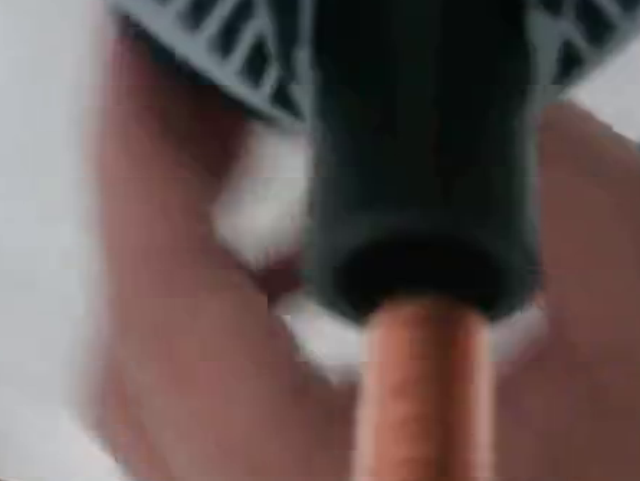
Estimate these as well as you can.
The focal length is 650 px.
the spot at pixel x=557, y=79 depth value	9 centimeters
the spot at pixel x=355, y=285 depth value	8 centimeters
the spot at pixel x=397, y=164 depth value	7 centimeters
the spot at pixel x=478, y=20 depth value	8 centimeters
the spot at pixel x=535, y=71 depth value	9 centimeters
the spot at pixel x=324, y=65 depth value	9 centimeters
